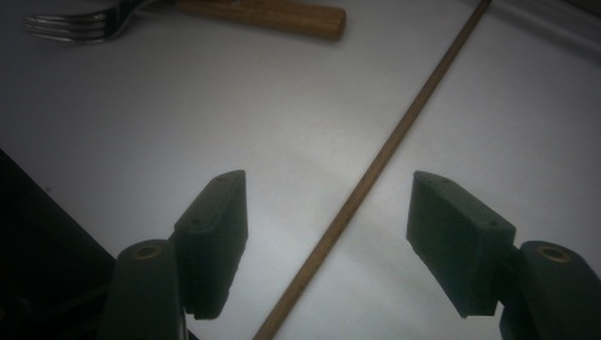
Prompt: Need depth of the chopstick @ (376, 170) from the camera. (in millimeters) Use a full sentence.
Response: In this image, the depth of the chopstick @ (376, 170) is roughly 148mm.

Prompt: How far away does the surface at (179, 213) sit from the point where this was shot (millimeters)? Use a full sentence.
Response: Relative to the camera, the surface at (179, 213) sits at a depth of 151mm.

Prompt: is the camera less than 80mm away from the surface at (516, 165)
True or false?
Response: False

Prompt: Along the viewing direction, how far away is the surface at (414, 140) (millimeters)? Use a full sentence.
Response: The z-distance from the camera to the surface at (414, 140) is 151mm.

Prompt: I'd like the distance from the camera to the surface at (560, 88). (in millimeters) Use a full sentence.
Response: The surface at (560, 88) appears at a camera distance of 151mm.

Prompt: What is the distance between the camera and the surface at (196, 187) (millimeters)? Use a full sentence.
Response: The surface at (196, 187) has a depth from the camera of 154mm.

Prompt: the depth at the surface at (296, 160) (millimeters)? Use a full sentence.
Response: The distance from the camera to the surface at (296, 160) is 153mm.

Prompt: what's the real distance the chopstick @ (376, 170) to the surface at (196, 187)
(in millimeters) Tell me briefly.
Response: Straight-line distance, the chopstick @ (376, 170) to the surface at (196, 187): 89mm.

